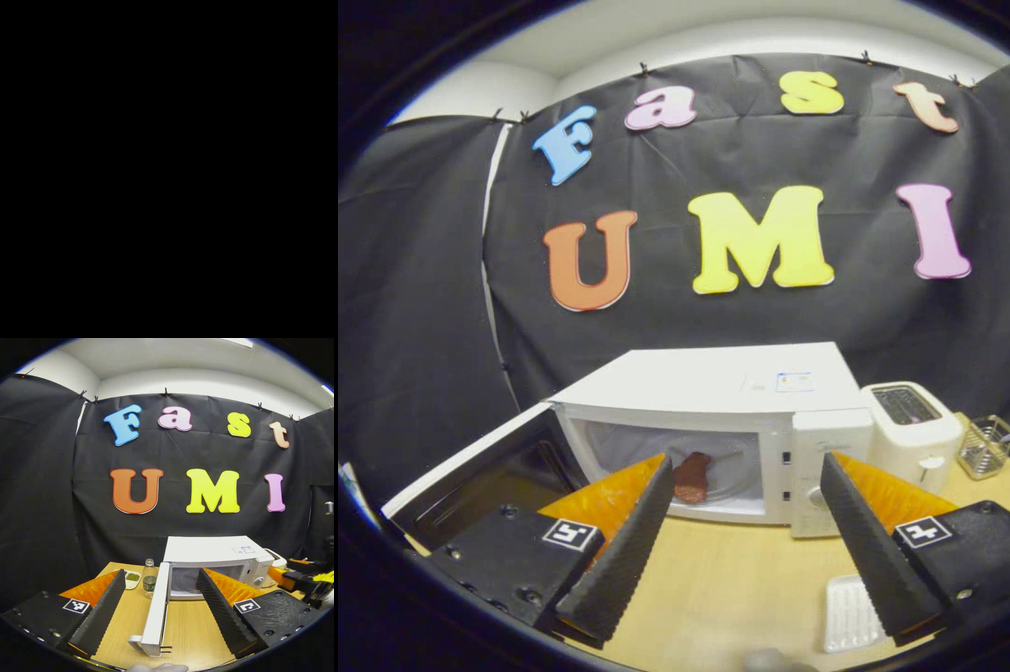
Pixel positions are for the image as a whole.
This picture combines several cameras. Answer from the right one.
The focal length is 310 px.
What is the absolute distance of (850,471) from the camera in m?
0.10

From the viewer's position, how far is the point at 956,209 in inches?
17.64

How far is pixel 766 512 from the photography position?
0.33 metres

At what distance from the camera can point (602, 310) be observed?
2.734 feet

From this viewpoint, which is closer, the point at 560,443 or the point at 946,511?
the point at 946,511

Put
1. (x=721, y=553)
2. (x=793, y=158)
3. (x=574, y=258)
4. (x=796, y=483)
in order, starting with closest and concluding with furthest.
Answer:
1. (x=796, y=483)
2. (x=721, y=553)
3. (x=793, y=158)
4. (x=574, y=258)

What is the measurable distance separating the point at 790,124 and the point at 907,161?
0.35 meters

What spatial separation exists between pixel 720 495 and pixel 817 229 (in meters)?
0.70

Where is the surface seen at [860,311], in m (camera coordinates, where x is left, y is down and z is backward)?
(-0.451, -0.073, -0.624)

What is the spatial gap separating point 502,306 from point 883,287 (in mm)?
1122

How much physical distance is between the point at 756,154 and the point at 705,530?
96.7 cm

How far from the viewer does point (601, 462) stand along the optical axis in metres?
0.43

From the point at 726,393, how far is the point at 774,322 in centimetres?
42.5

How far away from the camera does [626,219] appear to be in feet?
2.51

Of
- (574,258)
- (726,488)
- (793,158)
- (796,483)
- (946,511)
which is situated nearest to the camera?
(946,511)

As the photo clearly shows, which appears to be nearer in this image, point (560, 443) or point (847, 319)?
point (560, 443)

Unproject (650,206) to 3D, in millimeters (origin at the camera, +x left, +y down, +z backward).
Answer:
(80, -395, -744)

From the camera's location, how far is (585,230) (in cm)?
81.1

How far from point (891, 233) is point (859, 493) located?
0.76 meters

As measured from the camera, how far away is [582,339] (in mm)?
865

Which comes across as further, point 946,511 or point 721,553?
point 721,553

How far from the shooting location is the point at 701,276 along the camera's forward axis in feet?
2.48

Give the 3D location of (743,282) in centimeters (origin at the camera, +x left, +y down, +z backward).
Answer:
(-17.2, -15.5, -72.9)
